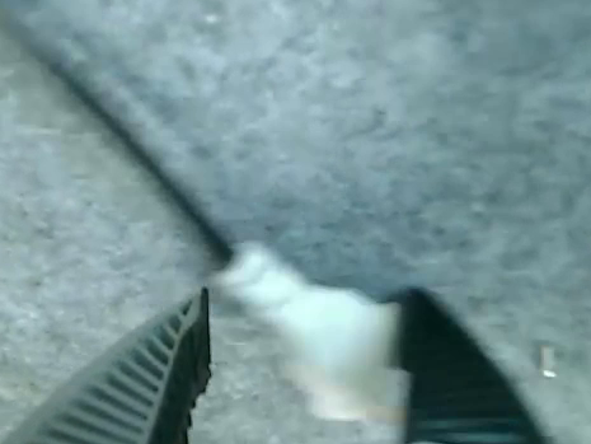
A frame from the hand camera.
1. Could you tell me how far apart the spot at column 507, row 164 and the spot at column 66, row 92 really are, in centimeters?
7.3
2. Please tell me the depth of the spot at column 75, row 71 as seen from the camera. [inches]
3.4
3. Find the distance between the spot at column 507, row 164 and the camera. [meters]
0.099
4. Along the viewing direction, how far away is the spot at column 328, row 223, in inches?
4.3
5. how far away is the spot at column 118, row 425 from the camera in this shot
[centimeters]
8.3
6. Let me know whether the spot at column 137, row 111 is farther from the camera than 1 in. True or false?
True
